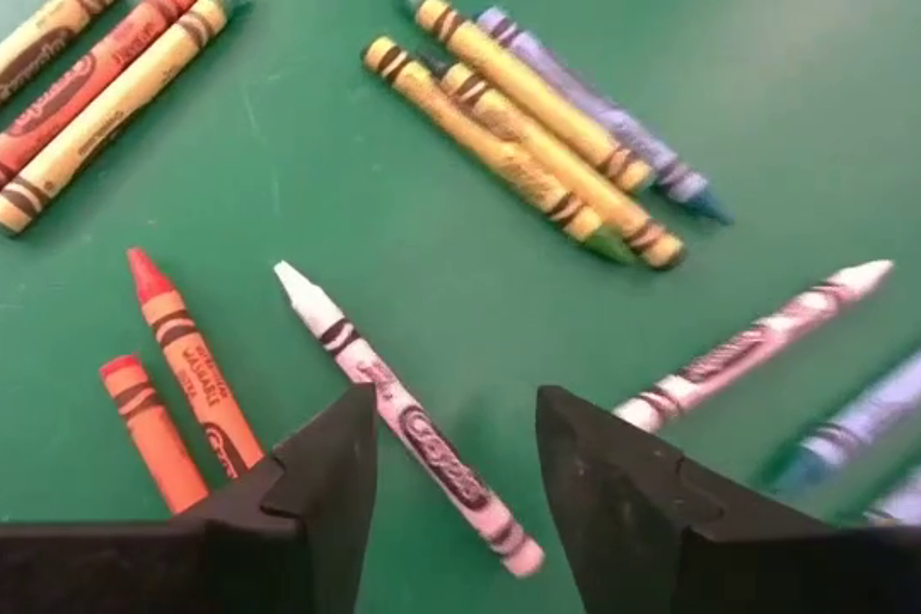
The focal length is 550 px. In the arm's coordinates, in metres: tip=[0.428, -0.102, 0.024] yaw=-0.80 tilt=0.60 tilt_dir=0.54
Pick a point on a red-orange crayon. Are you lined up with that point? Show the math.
Red-orange crayon: pixel (144, 415)
Spot straight below the gripper: (434, 414)
Offset right in the picture ≈ -0.066 m
Offset up in the picture ≈ 0.000 m
Picture right, in the arm's axes = (cos(yaw), sin(yaw)) = (cos(-0.80), sin(-0.80)) = (0.697, -0.717)
Picture up, in the arm's axes = (-sin(yaw), cos(yaw)) = (0.717, 0.697)
Move = offset right · picture right + offset up · picture up = -0.066 · (0.697, -0.717) + 0.000 · (0.717, 0.697) = (-0.046, 0.047) m
Target = tip + move = (0.428, -0.102) + (-0.046, 0.047) = (0.382, -0.055) m
Length of the move = √((-0.046)² + 0.047²) = 0.066 m
Lined up (within 0.02 m)? 0.066 ≥ 0.02, so no
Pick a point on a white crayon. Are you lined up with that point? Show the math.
White crayon: pixel (478, 503)
Spot straight below the gripper: (434, 414)
Offset right in the picture ≈ 0.009 m
Offset up in the picture ≈ -0.020 m
Picture right, in the arm's axes = (cos(yaw), sin(yaw)) = (cos(-0.80), sin(-0.80)) = (0.697, -0.717)
Picture up, in the arm's axes = (-sin(yaw), cos(yaw)) = (0.717, 0.697)
Move = offset right · picture right + offset up · picture up = 0.009 · (0.697, -0.717) + (-0.020) · (0.717, 0.697) = (-0.008, -0.020) m
Target = tip + move = (0.428, -0.102) + (-0.008, -0.020) = (0.420, -0.122) m
Length of the move = √((-0.008)² + (-0.020)²) = 0.022 m
Lined up (within 0.02 m)? 0.022 ≥ 0.02, so no
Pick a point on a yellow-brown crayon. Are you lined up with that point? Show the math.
Yellow-brown crayon: pixel (34, 43)
Spot straight below the gripper: (434, 414)
Offset right in the picture ≈ -0.102 m
Offset up in the picture ≈ 0.093 m
Picture right, in the arm's axes = (cos(yaw), sin(yaw)) = (cos(-0.80), sin(-0.80)) = (0.697, -0.717)
Picture up, in the arm's axes = (-sin(yaw), cos(yaw)) = (0.717, 0.697)
Move = offset right · picture right + offset up · picture up = -0.102 · (0.697, -0.717) + 0.093 · (0.717, 0.697) = (-0.004, 0.138) m
Target = tip + move = (0.428, -0.102) + (-0.004, 0.138) = (0.424, 0.036) m
Length of the move = √((-0.004)² + 0.138²) = 0.138 m
Lined up (within 0.02 m)? 0.138 ≥ 0.02, so no
